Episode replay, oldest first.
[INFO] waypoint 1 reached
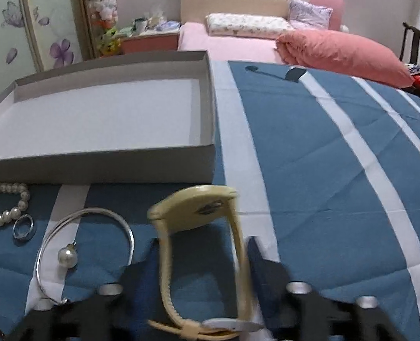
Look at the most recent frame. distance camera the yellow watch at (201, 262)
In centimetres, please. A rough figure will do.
13
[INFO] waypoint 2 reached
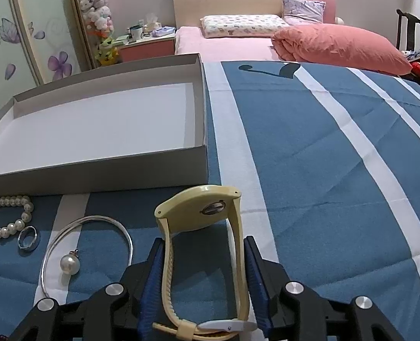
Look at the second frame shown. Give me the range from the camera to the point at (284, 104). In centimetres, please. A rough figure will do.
25
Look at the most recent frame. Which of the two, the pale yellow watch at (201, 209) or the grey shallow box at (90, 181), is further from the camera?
grey shallow box
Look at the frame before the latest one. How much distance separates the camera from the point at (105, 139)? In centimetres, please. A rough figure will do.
21
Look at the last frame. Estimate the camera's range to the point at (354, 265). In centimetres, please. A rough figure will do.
12
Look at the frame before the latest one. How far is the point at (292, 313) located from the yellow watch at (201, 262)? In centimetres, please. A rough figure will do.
7
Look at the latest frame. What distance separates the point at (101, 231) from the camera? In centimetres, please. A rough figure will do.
15
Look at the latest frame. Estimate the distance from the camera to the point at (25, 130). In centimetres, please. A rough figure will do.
26
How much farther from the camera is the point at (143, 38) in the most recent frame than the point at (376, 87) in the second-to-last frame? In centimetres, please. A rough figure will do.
131
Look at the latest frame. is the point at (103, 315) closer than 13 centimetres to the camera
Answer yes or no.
yes
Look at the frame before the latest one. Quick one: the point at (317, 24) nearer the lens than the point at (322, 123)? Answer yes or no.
no
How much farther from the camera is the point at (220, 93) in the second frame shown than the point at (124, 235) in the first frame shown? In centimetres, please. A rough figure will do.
13
